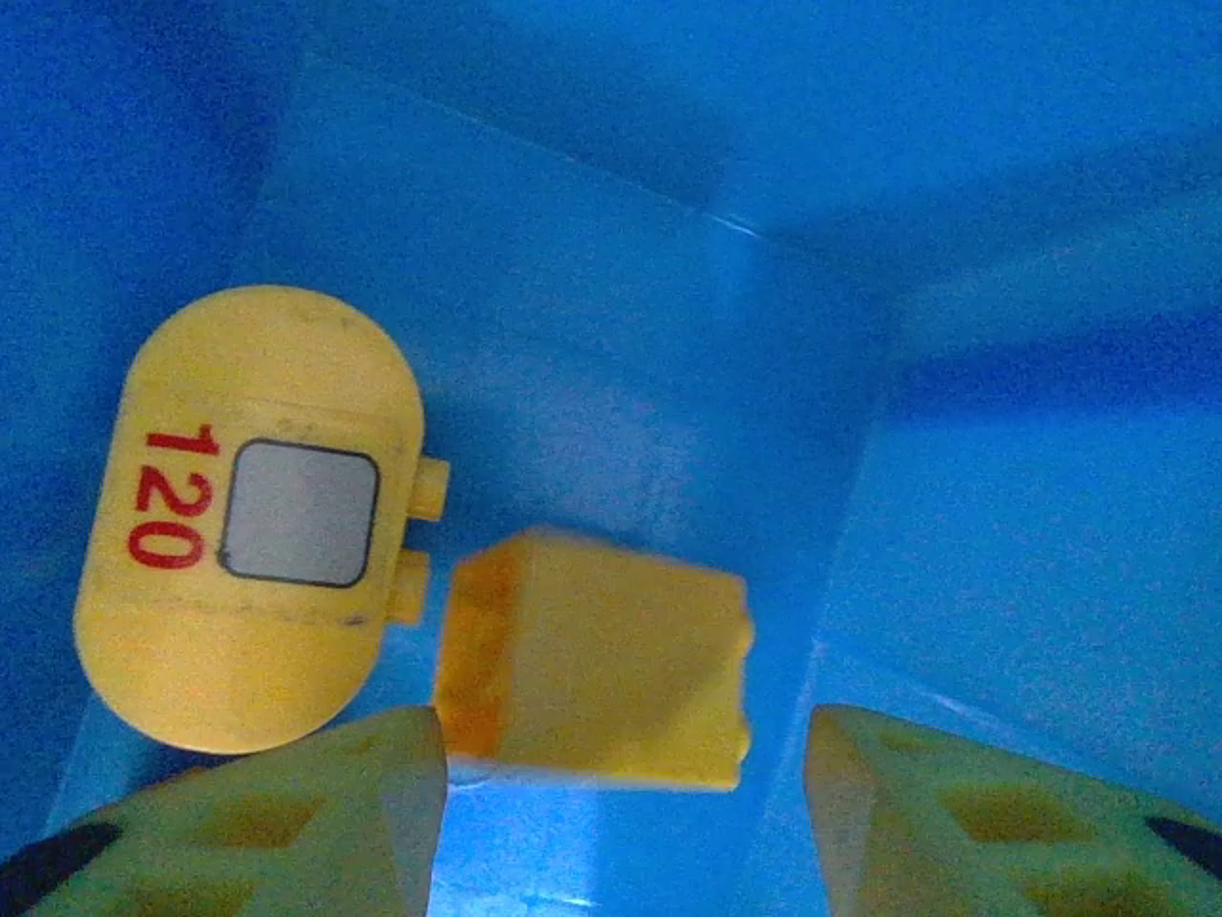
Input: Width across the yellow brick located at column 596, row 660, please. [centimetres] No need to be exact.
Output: 3
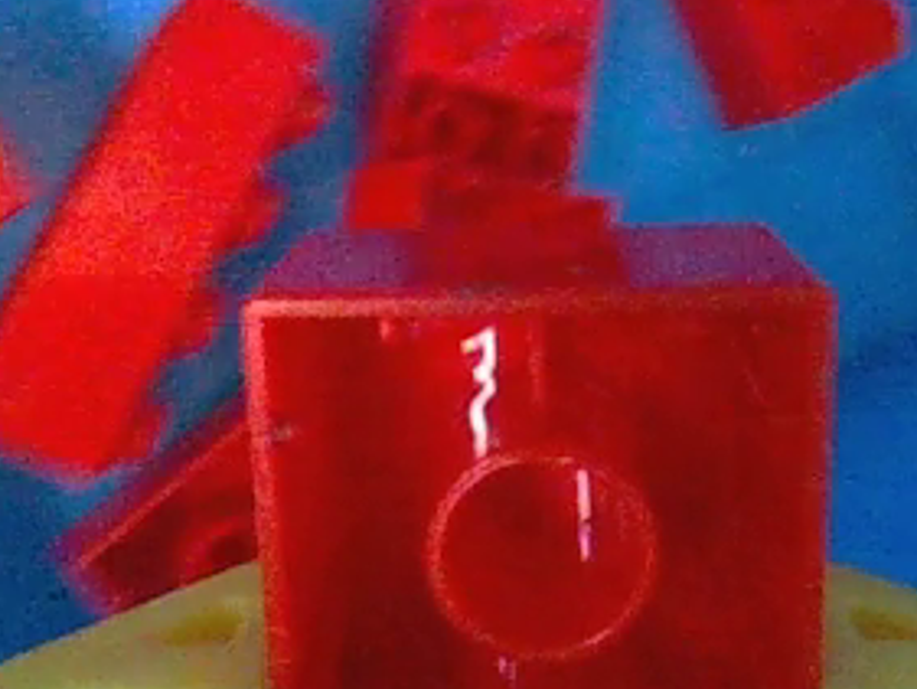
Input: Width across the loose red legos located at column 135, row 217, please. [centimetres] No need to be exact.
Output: 2
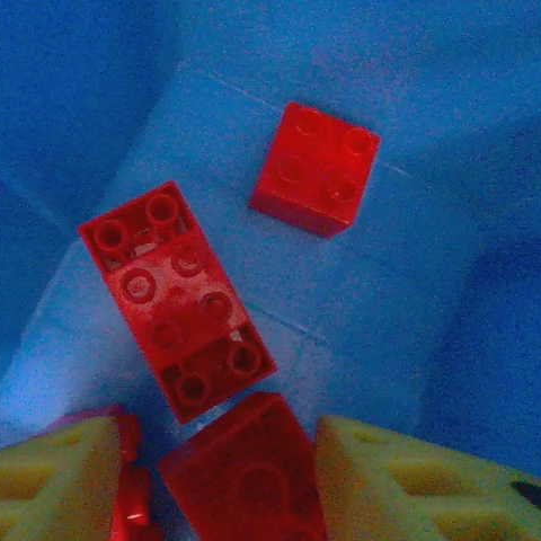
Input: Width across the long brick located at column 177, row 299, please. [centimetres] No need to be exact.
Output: 3
